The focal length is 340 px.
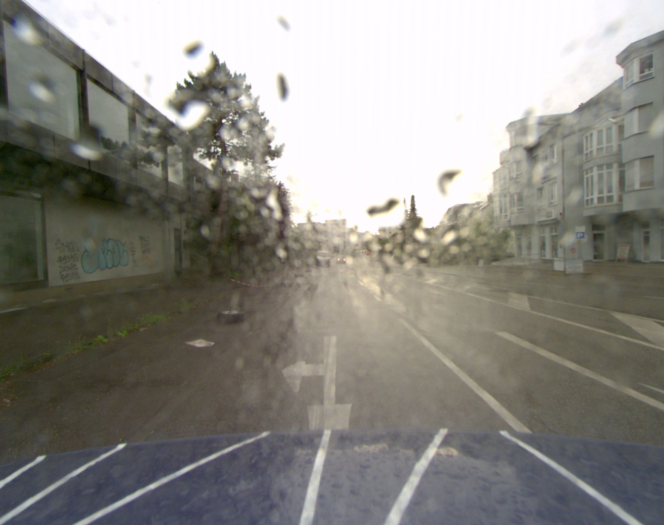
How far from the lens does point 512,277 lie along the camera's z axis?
781 inches

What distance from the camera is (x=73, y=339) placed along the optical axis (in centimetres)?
647

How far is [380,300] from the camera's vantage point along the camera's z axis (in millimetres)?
12195

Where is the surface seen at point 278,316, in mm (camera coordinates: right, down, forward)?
(-1507, 1503, 9657)

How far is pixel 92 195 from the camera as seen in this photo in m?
10.7

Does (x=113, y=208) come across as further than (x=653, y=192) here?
No

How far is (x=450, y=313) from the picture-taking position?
915 centimetres

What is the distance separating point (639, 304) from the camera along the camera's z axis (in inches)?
374

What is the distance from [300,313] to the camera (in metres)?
10.1

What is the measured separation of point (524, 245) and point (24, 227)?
114 feet

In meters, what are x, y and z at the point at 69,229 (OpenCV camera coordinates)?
(-8.37, -1.05, 10.83)

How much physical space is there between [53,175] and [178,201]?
687 cm

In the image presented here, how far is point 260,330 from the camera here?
25.3 ft

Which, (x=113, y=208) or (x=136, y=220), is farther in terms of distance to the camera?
(x=136, y=220)

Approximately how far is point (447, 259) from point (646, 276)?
80.8 feet

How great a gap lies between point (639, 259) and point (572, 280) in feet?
30.1

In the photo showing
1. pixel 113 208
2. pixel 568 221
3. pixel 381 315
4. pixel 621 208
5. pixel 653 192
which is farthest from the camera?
pixel 568 221

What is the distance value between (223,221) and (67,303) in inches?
436

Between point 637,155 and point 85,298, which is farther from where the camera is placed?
point 637,155

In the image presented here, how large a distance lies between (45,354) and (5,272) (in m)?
7.32

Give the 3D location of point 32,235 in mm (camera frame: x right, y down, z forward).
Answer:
(-10055, -899, 11430)

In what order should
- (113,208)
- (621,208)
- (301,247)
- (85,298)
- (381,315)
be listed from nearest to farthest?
(381,315) < (85,298) < (113,208) < (621,208) < (301,247)

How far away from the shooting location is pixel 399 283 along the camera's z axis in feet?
60.2
